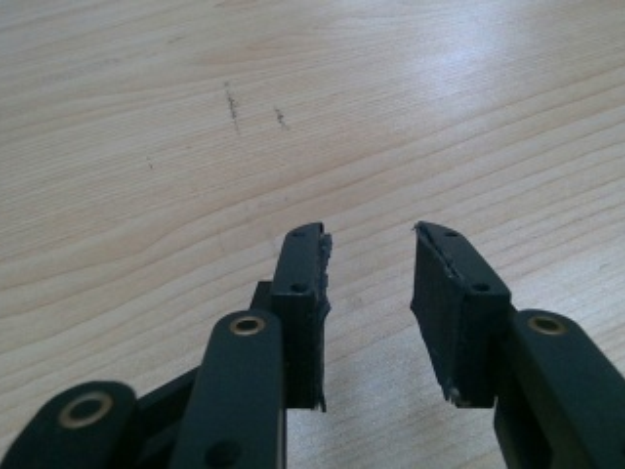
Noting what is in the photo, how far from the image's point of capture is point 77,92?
0.773ft

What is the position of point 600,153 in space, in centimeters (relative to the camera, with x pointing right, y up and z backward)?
(11.8, 3.3, -16.8)

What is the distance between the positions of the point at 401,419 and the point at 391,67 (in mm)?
166

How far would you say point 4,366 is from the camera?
15.1 centimetres

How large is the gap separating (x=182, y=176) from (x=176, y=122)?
3.8 centimetres

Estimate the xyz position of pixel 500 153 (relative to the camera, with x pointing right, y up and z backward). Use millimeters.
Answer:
(79, 34, -174)

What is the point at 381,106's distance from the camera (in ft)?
0.653

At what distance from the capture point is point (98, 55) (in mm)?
253

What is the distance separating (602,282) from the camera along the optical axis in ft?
0.456

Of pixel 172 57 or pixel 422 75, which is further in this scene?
pixel 172 57

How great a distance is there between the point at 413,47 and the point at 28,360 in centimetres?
22.0

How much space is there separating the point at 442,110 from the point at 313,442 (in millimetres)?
149

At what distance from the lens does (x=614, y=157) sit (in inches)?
6.55

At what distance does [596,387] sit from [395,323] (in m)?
0.086

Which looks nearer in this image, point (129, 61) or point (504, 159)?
point (504, 159)

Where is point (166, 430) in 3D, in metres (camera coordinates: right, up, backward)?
(-0.022, -0.030, -0.066)

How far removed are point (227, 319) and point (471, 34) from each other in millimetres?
214

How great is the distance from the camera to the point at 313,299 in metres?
0.077

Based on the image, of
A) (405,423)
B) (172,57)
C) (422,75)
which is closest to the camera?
(405,423)

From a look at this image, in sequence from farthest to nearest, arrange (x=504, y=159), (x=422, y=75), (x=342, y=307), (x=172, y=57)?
(x=172, y=57) → (x=422, y=75) → (x=504, y=159) → (x=342, y=307)

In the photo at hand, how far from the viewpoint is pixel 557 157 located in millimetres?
170

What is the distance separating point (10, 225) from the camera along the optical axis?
0.615 feet

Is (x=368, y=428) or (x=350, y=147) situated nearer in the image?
(x=368, y=428)
